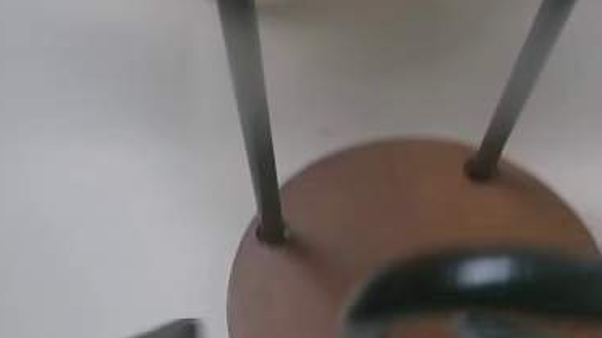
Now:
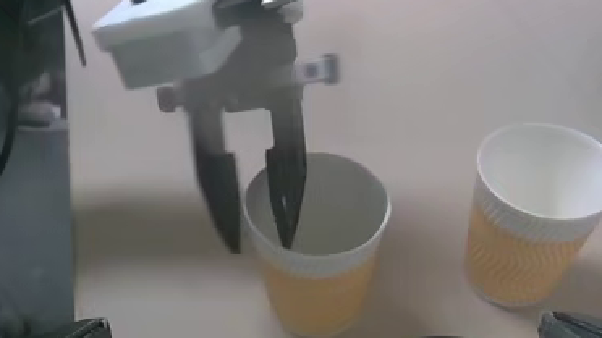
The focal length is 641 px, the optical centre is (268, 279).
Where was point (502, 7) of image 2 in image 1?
out of view
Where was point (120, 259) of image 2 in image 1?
out of view
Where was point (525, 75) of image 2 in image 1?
out of view
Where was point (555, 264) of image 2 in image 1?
out of view
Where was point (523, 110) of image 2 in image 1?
out of view
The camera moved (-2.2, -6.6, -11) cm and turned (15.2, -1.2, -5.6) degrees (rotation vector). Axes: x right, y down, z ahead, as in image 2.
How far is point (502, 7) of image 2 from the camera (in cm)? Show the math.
Match in image 1: out of view, so can't triangulate
Estimated depth ≈ 55.6 cm
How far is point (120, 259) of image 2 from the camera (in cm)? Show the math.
Match in image 1: out of view, so can't triangulate
Estimated depth ≈ 40.2 cm
